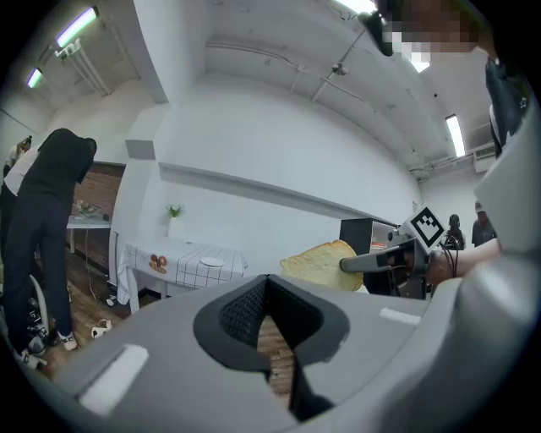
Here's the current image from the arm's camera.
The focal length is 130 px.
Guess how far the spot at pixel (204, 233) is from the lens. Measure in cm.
I'd say 122.6 cm.

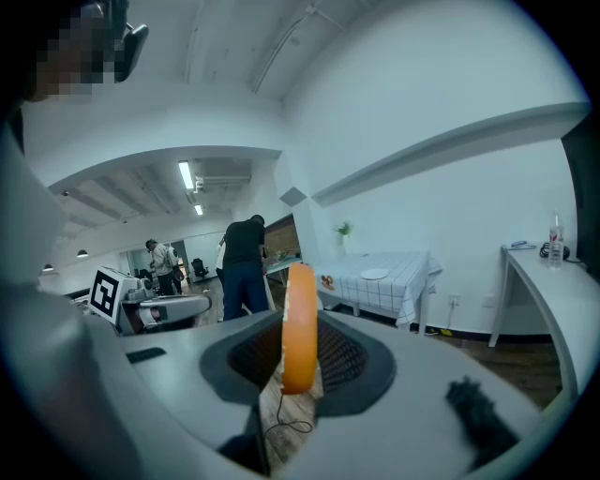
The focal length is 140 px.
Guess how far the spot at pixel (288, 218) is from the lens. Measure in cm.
I'd say 248.2 cm.

